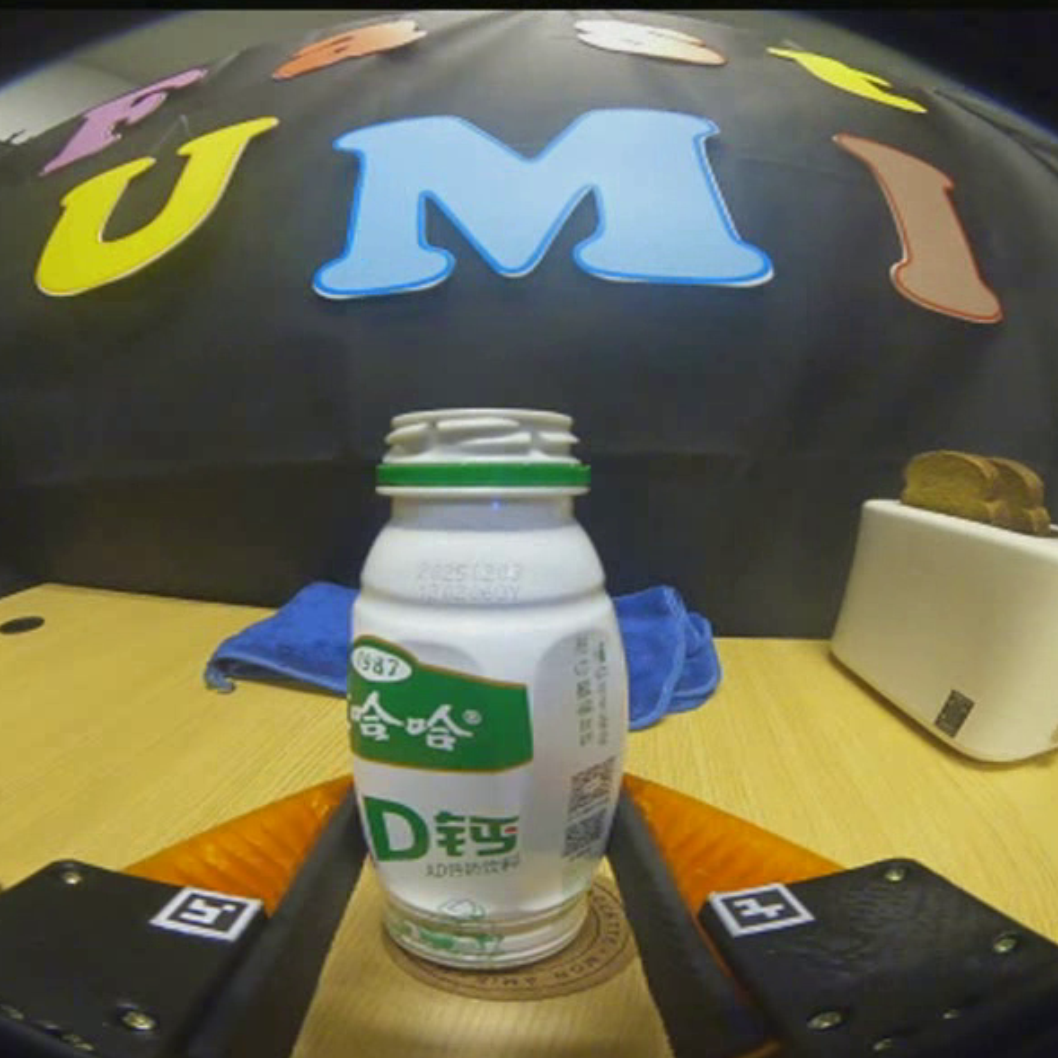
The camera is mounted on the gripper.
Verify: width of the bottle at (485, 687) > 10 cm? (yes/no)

No.

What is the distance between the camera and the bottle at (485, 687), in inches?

4.0 in.

